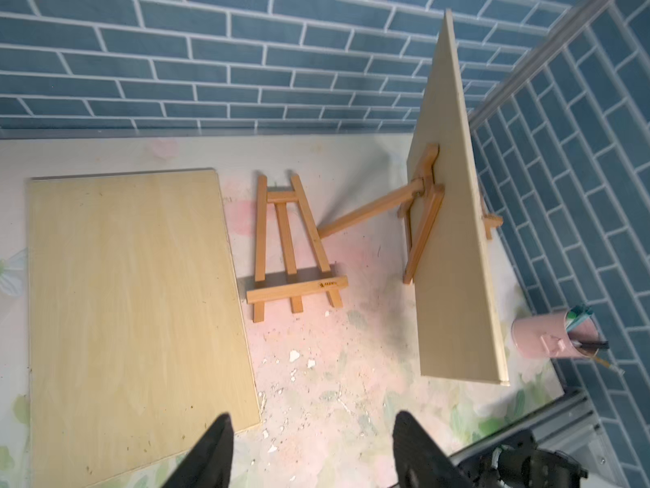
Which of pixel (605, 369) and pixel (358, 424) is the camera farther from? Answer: pixel (605, 369)
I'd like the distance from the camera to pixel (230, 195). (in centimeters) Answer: 55.8
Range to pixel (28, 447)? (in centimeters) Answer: 34.0
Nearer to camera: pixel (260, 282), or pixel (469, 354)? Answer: pixel (469, 354)
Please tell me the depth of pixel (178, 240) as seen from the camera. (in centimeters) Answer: 48.5
